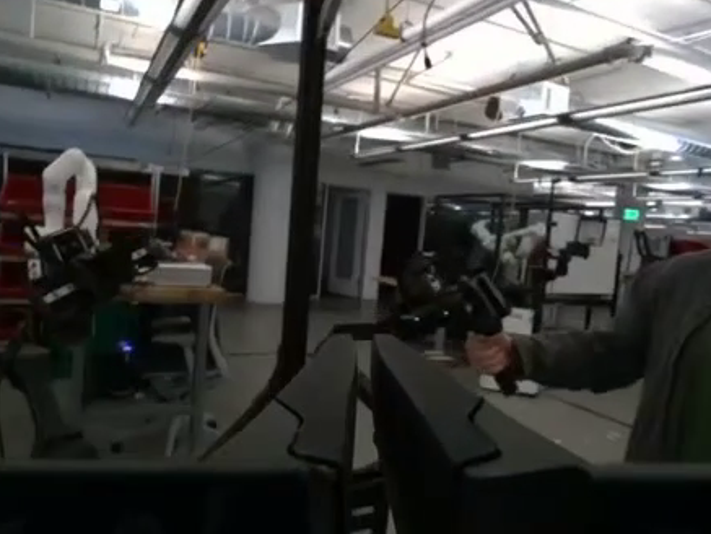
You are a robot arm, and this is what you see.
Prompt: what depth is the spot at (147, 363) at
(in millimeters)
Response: About 2949 millimeters

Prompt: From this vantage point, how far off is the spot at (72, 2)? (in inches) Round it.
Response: About 134 inches

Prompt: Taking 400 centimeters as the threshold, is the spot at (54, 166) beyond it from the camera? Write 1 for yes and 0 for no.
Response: 0

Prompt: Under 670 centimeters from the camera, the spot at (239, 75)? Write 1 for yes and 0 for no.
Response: 1

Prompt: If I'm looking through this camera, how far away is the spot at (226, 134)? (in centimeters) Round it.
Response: About 524 centimeters

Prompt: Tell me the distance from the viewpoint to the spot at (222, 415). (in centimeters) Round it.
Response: About 322 centimeters

